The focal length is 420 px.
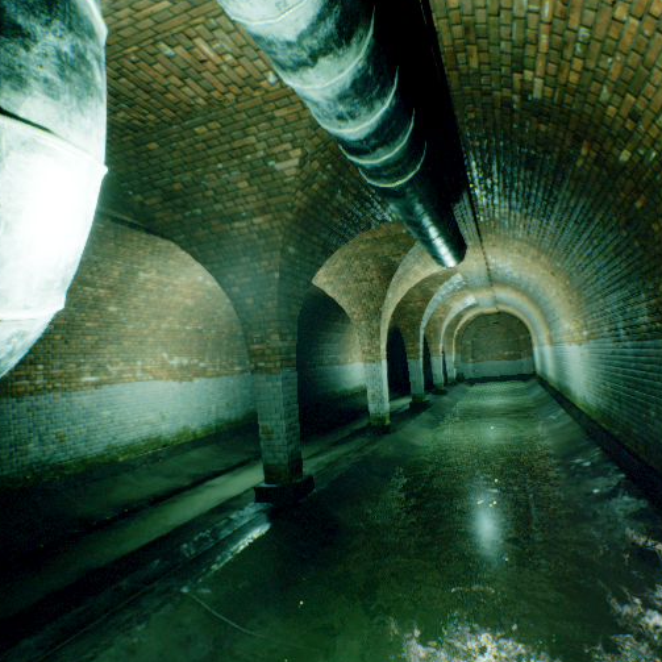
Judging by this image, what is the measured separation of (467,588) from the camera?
3912mm

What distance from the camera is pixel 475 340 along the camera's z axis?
28709 mm

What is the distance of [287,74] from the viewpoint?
95.4 inches

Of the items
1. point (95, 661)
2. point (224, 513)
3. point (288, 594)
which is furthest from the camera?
point (224, 513)

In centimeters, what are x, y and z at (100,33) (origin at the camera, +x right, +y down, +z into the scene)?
(-76, -98, 154)

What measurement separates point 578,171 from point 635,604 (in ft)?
13.7

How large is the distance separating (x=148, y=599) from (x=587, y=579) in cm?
392

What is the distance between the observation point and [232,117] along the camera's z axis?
432 centimetres

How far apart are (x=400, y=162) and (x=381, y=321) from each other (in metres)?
7.10

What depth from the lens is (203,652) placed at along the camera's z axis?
3115 mm

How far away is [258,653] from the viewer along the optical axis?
3.14m

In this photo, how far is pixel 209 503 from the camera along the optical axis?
25.4ft

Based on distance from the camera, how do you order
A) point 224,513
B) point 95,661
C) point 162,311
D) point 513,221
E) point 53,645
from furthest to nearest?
1. point 162,311
2. point 513,221
3. point 224,513
4. point 53,645
5. point 95,661

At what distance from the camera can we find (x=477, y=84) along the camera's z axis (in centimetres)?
398

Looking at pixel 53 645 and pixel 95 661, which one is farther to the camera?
pixel 53 645

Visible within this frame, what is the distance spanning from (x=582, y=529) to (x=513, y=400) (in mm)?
13806

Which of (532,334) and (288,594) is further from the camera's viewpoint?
(532,334)

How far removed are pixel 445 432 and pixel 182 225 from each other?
29.3 feet

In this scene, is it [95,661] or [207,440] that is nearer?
[95,661]

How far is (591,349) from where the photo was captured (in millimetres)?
7776

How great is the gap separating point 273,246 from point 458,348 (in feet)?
81.7

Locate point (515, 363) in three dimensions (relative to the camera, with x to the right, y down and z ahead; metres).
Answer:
(12.54, 2.29, 27.61)

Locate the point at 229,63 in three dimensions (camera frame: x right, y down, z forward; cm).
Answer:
(-81, -216, 367)
